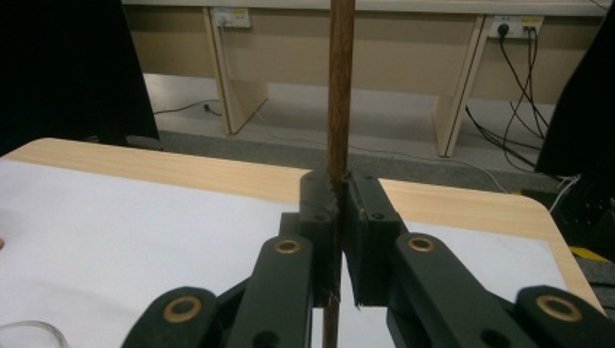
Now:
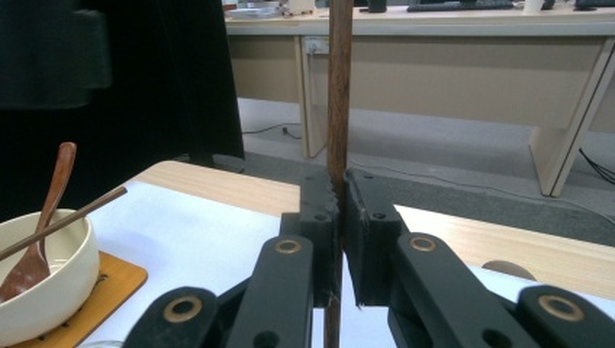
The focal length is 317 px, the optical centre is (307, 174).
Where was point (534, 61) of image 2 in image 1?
[424, 35]
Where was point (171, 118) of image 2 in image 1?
[70, 97]
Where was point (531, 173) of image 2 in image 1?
[431, 137]
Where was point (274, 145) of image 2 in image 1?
[195, 123]
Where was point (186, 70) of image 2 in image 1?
[80, 43]
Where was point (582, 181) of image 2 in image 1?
[469, 142]
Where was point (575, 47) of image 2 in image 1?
[454, 23]
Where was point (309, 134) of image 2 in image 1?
[229, 109]
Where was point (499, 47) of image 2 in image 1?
[395, 21]
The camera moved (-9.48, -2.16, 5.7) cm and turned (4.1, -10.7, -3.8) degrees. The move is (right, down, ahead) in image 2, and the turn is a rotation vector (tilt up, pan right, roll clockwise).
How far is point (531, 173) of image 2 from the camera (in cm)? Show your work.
Same point in image 1: (431, 137)
Lens distortion: small
With the camera's turn undone = (431, 137) rotated by (-4.1, 10.7, 3.8) degrees = (506, 169)
Disparity in x = 506 - 531 = -25 px
Pixels from centre = 506 - 307 = 199 px
Depth = (focal length * move right - pixels from centre * move ahead) / disparity = (317 * (-9.48) - 199 * 5.7) / (-25) = (-3005.16 - 1134.3) / (-25) = -4139.46 / (-25) = 165.6 cm
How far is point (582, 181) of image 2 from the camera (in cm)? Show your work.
Same point in image 1: (469, 142)
Lens distortion: small
With the camera's turn undone = (469, 142) rotated by (-4.1, 10.7, 3.8) degrees = (553, 176)
Disparity in x = 553 - 582 = -29 px
Pixels from centre = 553 - 307 = 246 px
Depth = (focal length * move right - pixels from centre * move ahead) / disparity = (317 * (-9.48) - 246 * 5.7) / (-29) = (-3005.16 - 1402.2) / (-29) = -4407.36 / (-29) = 152.0 cm
